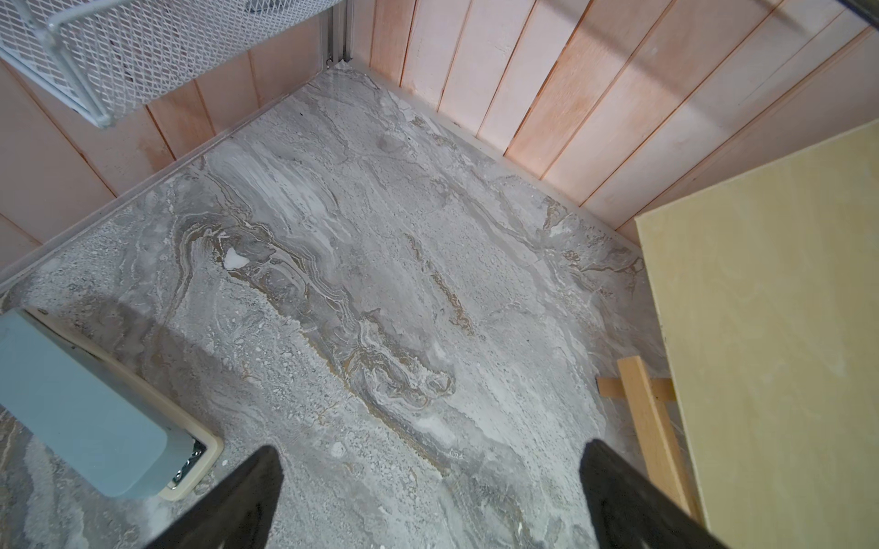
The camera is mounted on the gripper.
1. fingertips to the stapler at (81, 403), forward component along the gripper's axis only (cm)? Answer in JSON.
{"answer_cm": 6}
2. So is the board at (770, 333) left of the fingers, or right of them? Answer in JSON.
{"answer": "right"}
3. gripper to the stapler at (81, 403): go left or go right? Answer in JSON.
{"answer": "left"}
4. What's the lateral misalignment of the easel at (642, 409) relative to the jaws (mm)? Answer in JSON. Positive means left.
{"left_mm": -173}
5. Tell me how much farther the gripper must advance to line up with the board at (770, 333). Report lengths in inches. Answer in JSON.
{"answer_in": 4}
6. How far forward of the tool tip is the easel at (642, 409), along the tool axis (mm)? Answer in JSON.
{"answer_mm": 118}
